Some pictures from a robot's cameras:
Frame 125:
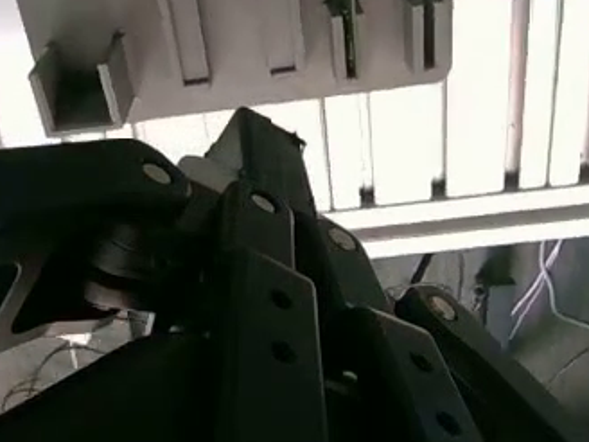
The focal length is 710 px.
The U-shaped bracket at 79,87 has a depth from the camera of 35 centimeters.
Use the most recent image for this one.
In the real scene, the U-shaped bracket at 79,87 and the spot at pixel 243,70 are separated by 8 centimeters, point to point.
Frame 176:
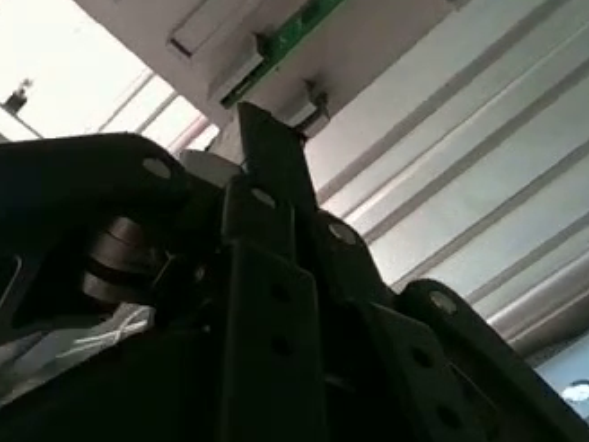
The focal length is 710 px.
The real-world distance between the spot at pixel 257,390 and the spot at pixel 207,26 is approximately 28 centimeters.
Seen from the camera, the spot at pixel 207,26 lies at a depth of 33 centimeters.
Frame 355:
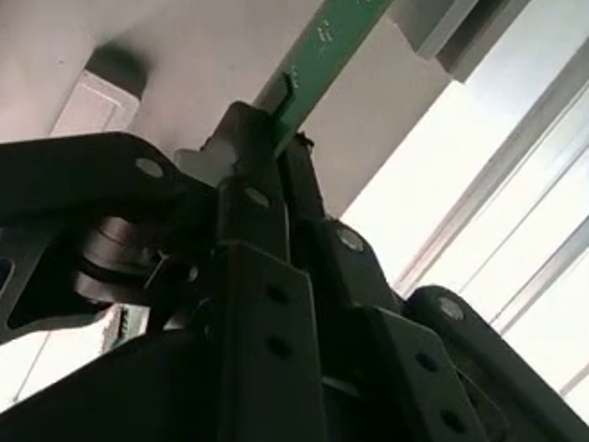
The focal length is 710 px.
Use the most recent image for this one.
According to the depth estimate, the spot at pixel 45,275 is 11 centimeters from the camera.
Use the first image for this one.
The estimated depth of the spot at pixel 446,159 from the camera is 40 centimeters.
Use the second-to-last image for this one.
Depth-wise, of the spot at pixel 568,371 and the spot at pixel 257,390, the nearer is the spot at pixel 257,390.
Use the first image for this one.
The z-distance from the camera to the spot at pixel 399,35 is 35 centimeters.
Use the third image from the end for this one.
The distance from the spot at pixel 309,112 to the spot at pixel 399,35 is 6 centimeters.
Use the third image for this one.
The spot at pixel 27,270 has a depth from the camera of 10 centimeters.
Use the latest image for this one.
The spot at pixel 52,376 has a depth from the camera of 27 centimeters.
